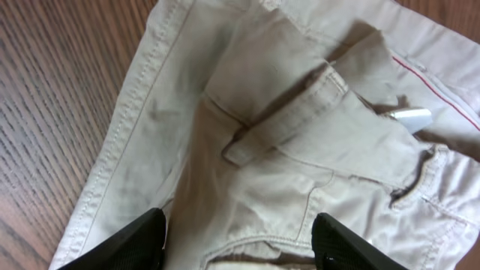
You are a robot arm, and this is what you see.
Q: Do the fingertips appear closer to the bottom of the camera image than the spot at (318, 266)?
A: No.
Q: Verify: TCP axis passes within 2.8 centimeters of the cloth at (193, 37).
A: no
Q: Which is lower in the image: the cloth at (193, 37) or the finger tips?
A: In the image, the finger tips appear lower than the cloth at (193, 37).
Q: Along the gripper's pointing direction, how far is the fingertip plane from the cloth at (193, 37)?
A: That'd be 6.1 centimeters.
